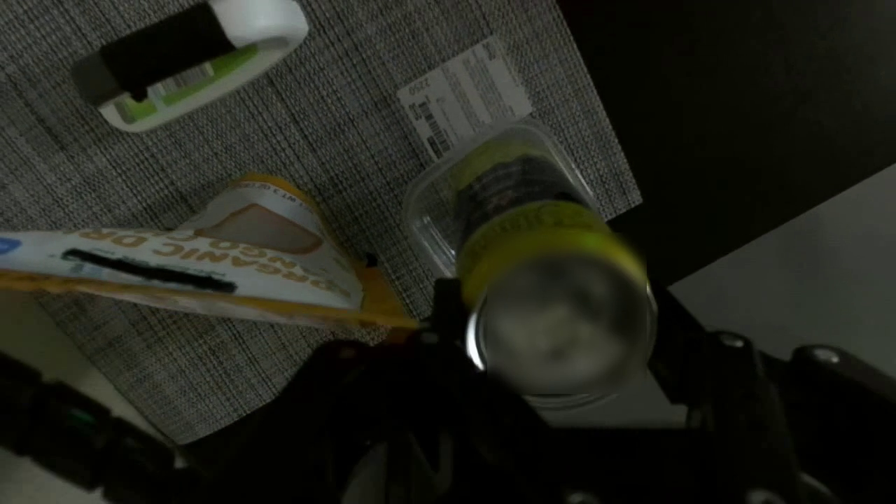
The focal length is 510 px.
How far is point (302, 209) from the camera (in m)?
0.261
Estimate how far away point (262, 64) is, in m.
0.242
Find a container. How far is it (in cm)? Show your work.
Pixel: (508, 232)
Opposite edges: (472, 313), (604, 223)
Apparent size = √((604 - 472)² + (313 - 223)²) = 160 px
True size ≈ 4.7 cm
Distance = focal length · true size / apparent size = 510 · 4.7 / 160 = 15.0 cm
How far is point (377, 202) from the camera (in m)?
0.288
